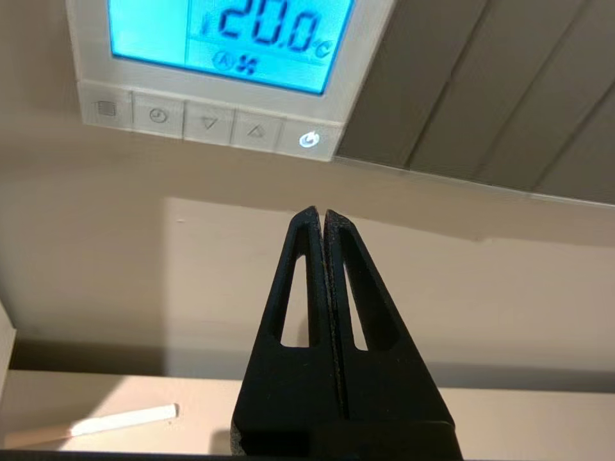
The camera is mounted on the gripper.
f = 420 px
the spot at pixel column 435, row 205 depth:
0.199 meters
the spot at pixel column 438, row 339 or the spot at pixel column 188, row 228 farther away:
the spot at pixel column 438, row 339
the spot at pixel column 252, row 176 depth from viewpoint:
0.176 meters
real distance the spot at pixel column 435, row 205 to the spot at pixel column 252, row 176:
0.087 meters
farther item, the spot at pixel column 423, row 287 vs the spot at pixel column 576, row 89:
the spot at pixel column 423, row 287
